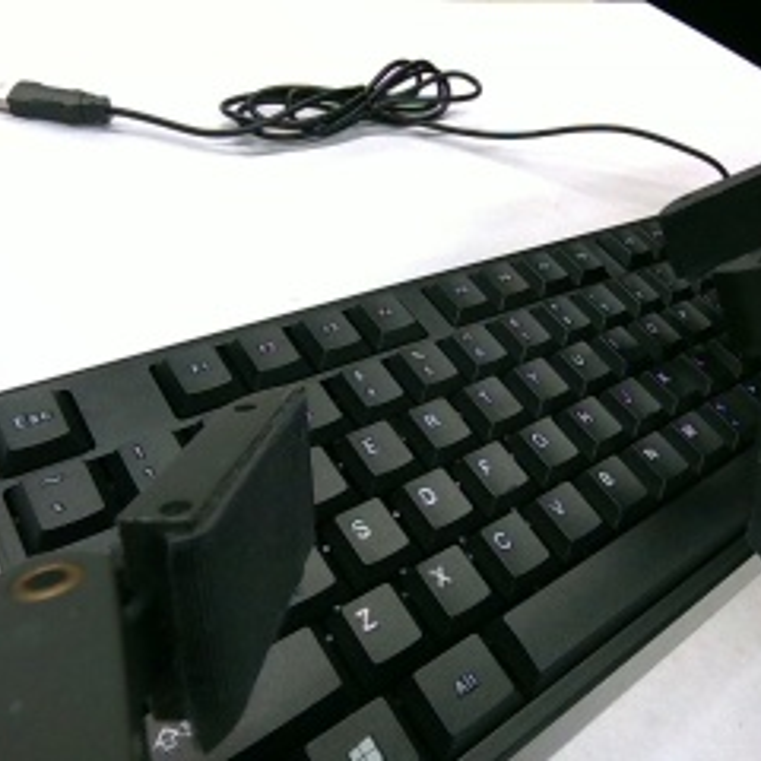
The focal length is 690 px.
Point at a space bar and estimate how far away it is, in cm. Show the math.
Location: (550, 629)
Endpoints: (615, 543), (657, 598)
Apparent size = √((657 − 615)² + (598 − 543)²) = 69 px
True size ≈ 1.6 cm
Distance from the camera = focal length × true size ÷ apparent size = 690 × 1.6 ÷ 69 = 16.0 cm
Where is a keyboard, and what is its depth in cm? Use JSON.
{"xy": [531, 385], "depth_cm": 20.2}
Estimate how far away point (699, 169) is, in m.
0.39
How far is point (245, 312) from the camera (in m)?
0.22
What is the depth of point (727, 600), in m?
0.19
